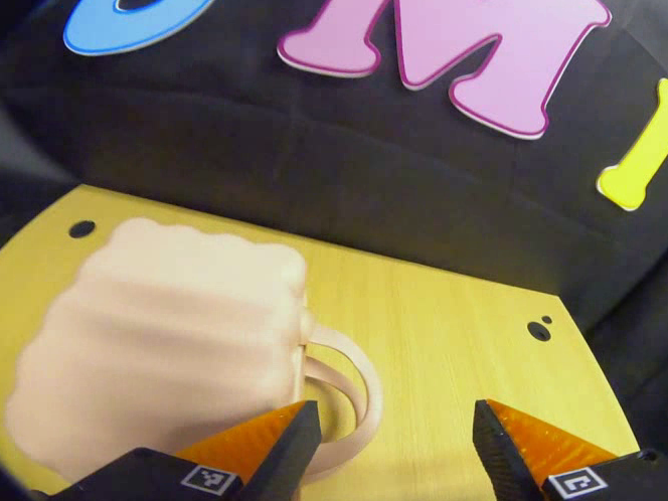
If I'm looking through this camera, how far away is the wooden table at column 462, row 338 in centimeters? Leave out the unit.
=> 48.3
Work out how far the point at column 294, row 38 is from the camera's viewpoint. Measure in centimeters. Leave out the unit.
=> 31.1
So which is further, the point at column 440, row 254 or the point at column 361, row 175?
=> point at column 440, row 254
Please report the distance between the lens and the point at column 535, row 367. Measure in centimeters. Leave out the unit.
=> 44.9
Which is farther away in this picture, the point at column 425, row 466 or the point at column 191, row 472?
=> point at column 425, row 466
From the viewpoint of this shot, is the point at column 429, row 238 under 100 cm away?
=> Yes.
